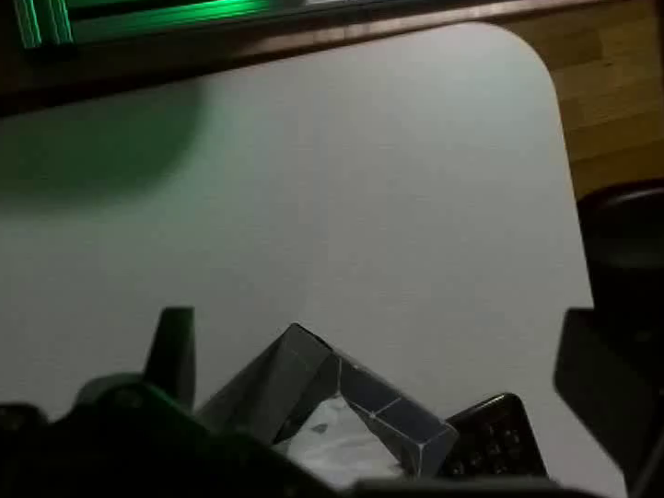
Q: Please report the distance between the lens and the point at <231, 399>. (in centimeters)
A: Roughly 55.5 centimeters
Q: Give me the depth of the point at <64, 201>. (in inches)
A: Roughly 19.8 inches
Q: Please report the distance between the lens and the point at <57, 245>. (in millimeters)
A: Roughly 504 millimeters
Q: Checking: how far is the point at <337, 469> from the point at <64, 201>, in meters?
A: Roughly 0.284 meters
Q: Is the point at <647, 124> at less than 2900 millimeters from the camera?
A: Yes
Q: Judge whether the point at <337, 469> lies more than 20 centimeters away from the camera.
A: Yes
